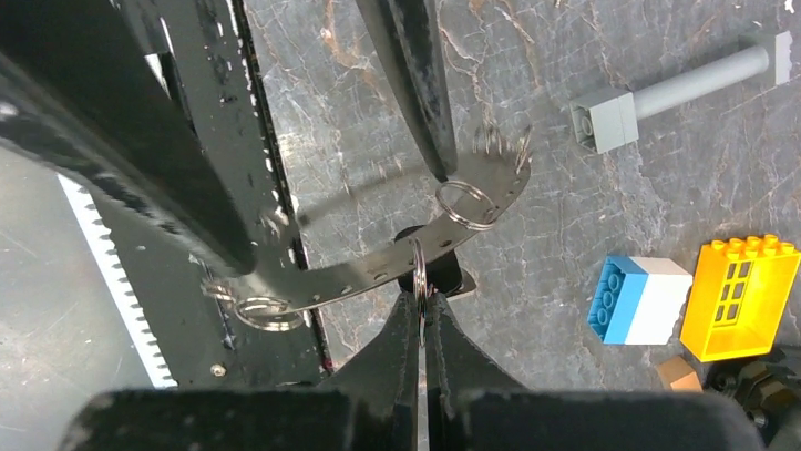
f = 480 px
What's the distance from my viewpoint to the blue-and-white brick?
36.4 cm
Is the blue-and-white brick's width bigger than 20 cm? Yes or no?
no
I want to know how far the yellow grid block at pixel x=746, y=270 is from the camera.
38.6 cm
